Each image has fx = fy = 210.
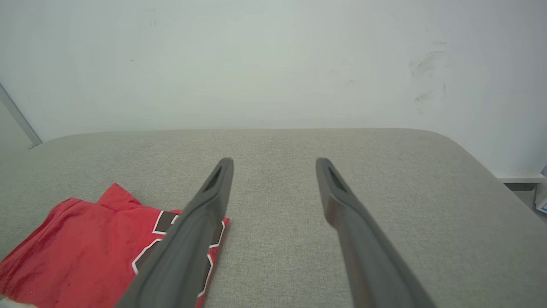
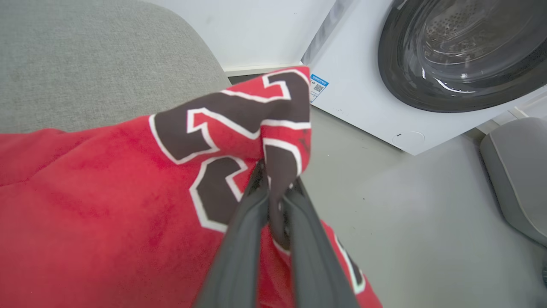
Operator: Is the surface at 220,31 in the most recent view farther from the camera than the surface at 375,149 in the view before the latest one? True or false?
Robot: True.
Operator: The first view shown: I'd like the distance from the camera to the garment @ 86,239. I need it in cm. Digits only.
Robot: 22.5
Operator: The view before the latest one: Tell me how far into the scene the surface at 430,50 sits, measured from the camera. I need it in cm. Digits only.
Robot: 52.7
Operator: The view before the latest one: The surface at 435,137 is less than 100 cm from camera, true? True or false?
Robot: True.
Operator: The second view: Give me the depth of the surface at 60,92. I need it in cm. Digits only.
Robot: 15.2
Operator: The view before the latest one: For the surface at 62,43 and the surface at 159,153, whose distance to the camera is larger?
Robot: surface at 62,43
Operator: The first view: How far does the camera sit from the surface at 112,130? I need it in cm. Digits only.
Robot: 77.5
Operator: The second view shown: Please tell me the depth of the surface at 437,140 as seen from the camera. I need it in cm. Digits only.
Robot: 91.3
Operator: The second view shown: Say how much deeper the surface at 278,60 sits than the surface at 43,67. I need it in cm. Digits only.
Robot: 54.4
